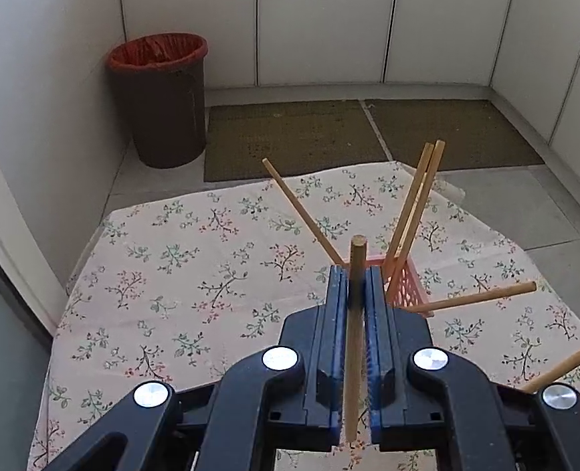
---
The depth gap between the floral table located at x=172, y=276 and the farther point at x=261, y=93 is 76.1 cm.
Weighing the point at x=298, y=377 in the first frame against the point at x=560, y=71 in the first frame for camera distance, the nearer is the point at x=298, y=377 in the first frame.
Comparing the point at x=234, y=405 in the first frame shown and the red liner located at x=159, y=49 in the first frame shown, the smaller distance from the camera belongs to the point at x=234, y=405 in the first frame shown.
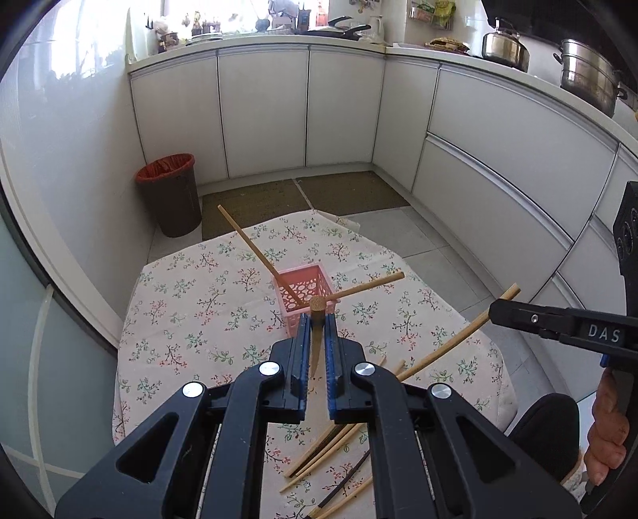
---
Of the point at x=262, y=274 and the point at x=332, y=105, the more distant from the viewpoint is the point at x=332, y=105.
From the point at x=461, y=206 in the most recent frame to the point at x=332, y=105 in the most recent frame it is 76.7 cm.
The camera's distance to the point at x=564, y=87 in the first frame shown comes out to 88.5 cm.
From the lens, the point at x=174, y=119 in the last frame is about 81.8 cm away.
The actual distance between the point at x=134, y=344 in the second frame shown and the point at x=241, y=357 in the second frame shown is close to 22.2 cm.
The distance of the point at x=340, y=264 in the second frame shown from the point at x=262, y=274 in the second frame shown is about 16.1 cm.
